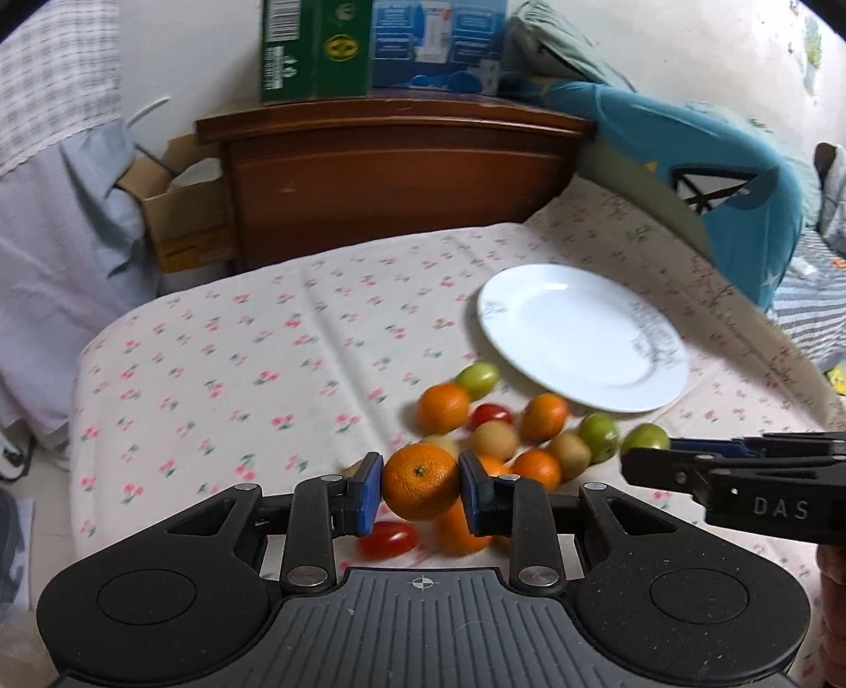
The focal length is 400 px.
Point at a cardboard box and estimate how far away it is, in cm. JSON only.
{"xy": [175, 211], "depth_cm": 45.3}
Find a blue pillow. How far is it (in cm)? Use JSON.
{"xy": [703, 175], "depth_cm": 30.7}
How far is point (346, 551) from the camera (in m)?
0.192
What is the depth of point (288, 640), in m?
0.044
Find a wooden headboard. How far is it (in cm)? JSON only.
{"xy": [391, 175], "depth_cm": 42.2}
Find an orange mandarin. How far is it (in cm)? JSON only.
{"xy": [420, 480], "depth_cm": 13.0}
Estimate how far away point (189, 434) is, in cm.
23.3
